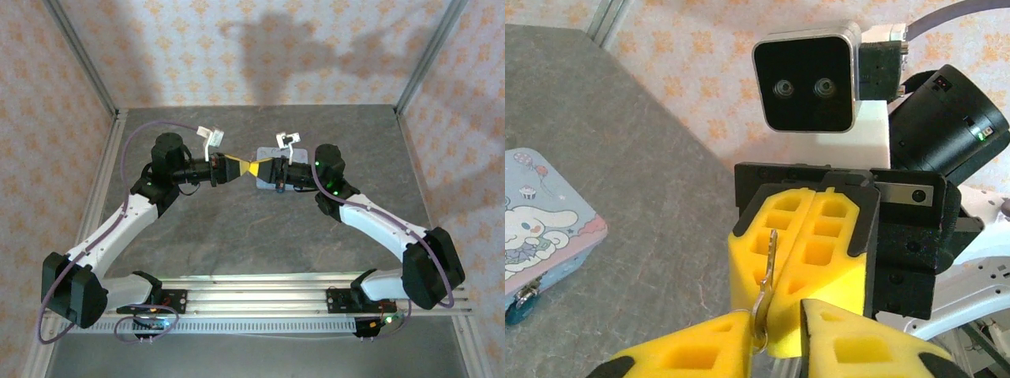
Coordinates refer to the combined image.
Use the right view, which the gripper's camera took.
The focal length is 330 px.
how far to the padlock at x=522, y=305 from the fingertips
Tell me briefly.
The padlock at x=522, y=305 lies roughly 314 mm from the fingertips.
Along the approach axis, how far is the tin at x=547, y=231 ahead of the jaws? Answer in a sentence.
The forward distance from the fingertips along the approach axis to the tin at x=547, y=231 is 192 mm.
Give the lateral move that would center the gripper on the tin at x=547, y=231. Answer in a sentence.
The horizontal offset in the image from the tool tip to the tin at x=547, y=231 is 215 mm left.
